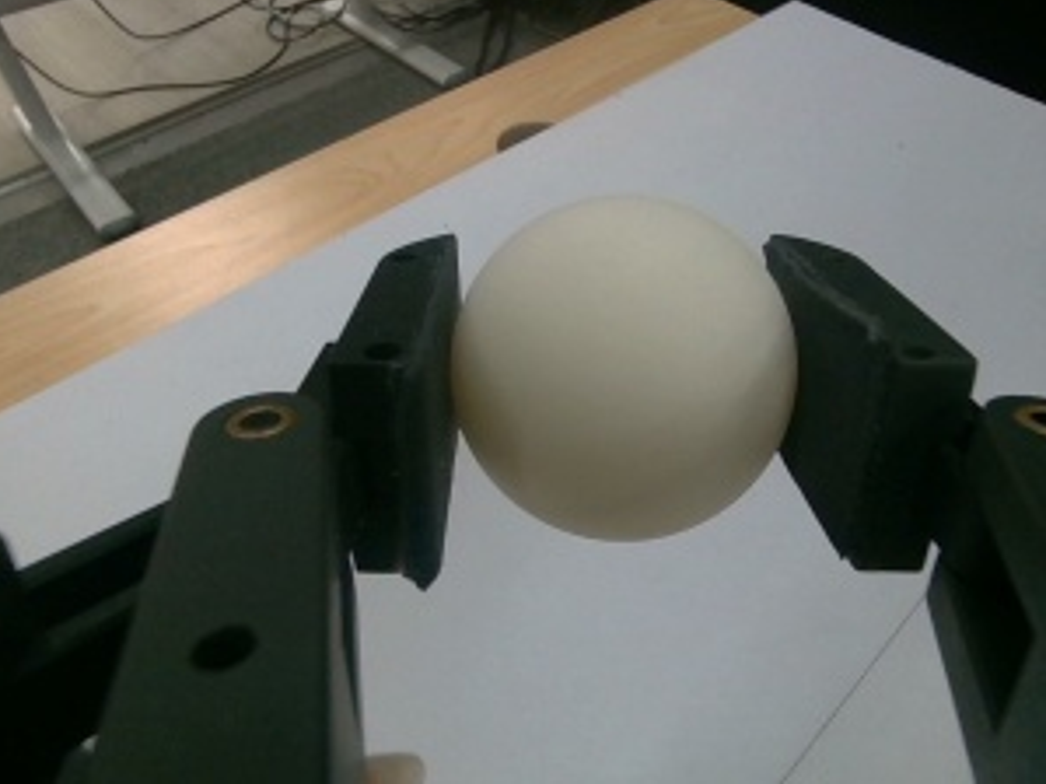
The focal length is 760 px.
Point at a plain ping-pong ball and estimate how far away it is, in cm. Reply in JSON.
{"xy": [620, 369], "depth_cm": 9.1}
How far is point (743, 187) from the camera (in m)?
0.423
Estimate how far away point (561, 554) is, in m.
0.271
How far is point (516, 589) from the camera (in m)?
0.262
